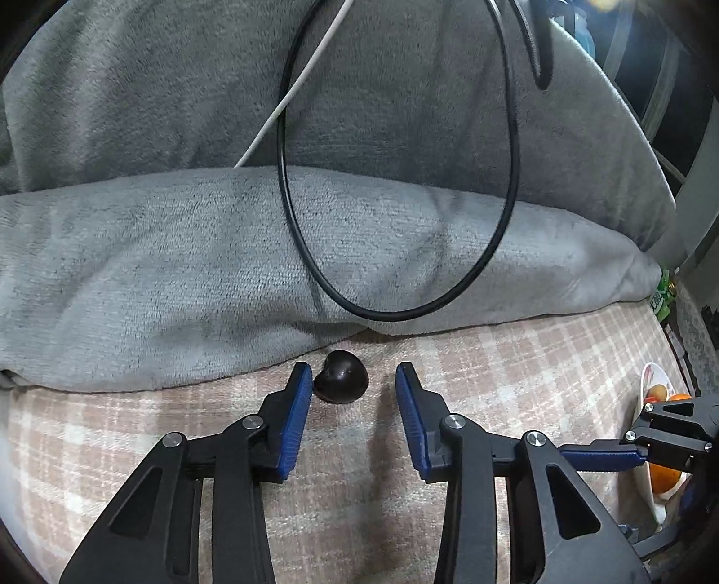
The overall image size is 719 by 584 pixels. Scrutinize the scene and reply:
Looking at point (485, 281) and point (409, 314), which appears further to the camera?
point (485, 281)

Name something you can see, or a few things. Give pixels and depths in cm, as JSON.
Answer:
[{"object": "dark fruit", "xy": [341, 377], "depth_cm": 11.5}, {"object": "grey blanket", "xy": [180, 278], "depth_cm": 9.3}]

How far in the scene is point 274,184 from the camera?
0.10m

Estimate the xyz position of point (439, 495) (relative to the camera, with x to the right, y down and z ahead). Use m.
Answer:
(0.039, 0.092, 0.100)

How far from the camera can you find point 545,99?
9.8 centimetres

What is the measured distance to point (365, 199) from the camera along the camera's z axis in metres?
0.11

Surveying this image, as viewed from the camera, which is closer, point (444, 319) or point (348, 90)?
point (348, 90)

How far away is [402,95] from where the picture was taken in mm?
97

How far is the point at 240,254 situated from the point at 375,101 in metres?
0.09

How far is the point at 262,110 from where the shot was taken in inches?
3.59

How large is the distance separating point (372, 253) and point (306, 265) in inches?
1.06

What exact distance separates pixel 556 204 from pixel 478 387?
6.19 inches

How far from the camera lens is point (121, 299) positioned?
85mm

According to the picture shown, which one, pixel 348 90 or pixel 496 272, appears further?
pixel 496 272

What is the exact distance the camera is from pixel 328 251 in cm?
10.6

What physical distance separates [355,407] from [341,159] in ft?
0.38

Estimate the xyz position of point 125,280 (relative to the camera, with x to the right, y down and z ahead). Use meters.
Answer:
(-0.095, -0.007, 0.085)

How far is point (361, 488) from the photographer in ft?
0.32
